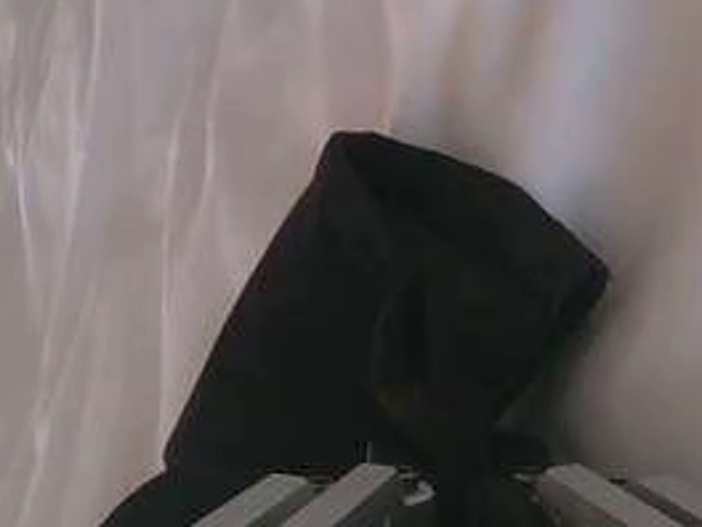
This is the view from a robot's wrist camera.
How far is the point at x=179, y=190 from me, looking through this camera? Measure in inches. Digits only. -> 16
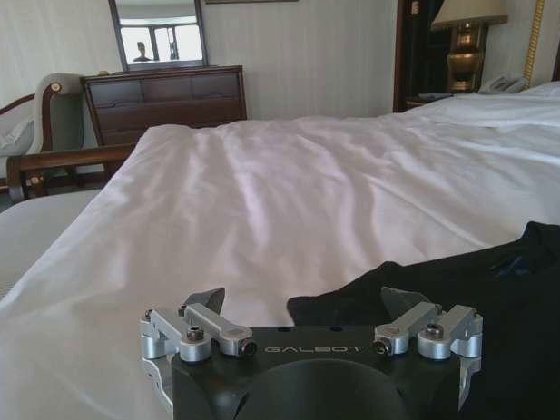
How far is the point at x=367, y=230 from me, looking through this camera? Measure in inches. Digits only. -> 17
